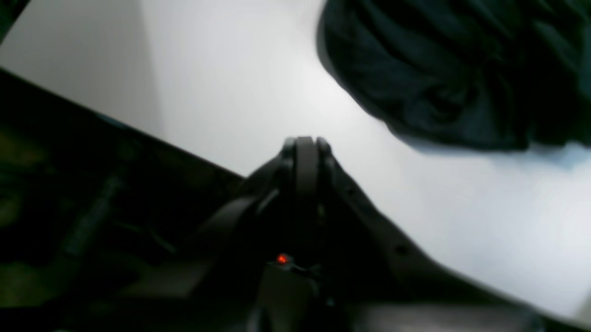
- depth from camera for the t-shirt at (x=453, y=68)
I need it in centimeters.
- Looks like 23.3 centimeters.
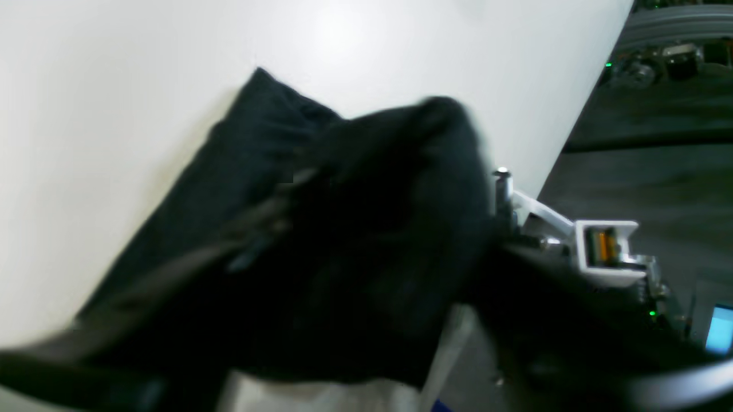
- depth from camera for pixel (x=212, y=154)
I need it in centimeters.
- Looks like 16.5 centimeters.
